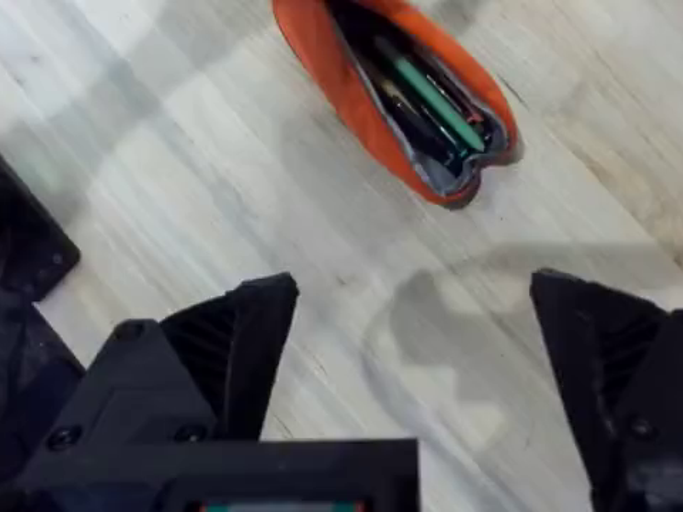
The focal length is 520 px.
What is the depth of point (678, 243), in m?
0.401
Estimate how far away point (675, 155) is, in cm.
39.9
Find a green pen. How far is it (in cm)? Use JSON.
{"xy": [409, 71], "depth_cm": 38.6}
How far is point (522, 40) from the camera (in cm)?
41.3
